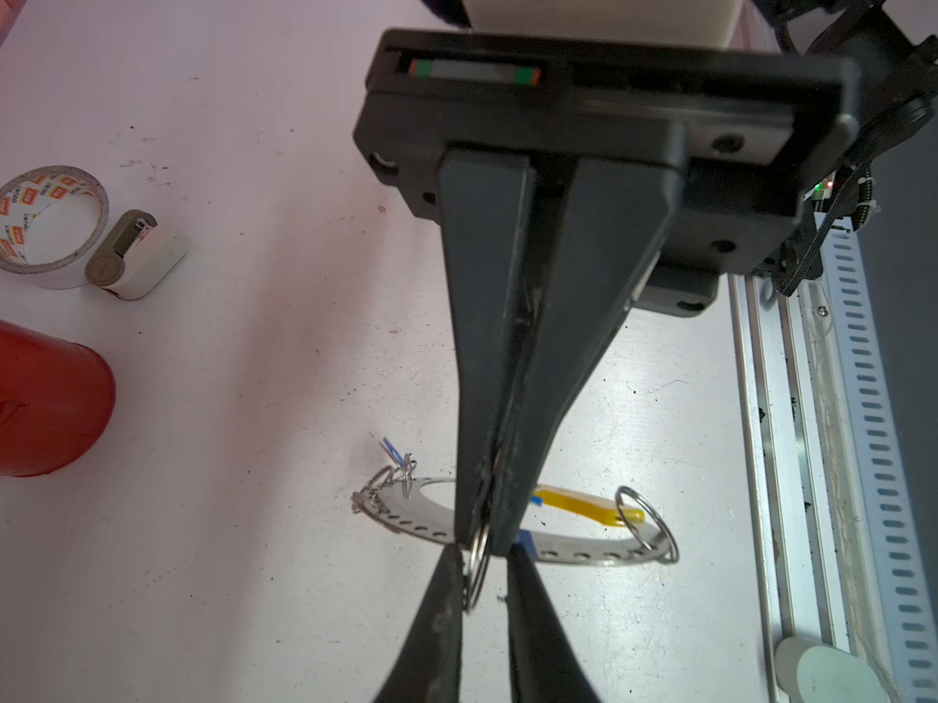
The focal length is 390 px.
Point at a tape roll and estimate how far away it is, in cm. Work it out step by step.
Pixel: (46, 186)
Edge pixels: (24, 276), (65, 166)
Apparent span = sqrt((65 - 24)**2 + (276 - 166)**2) = 117 px
Physical span ~ 9.1 cm
Distance from the camera = focal length * physical span / apparent span = 390 * 9.1 / 117 = 30.3 cm
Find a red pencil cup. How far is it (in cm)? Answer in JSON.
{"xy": [42, 396], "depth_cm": 24.4}
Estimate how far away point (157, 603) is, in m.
0.262
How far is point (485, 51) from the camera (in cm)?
8.5
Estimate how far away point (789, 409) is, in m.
0.332
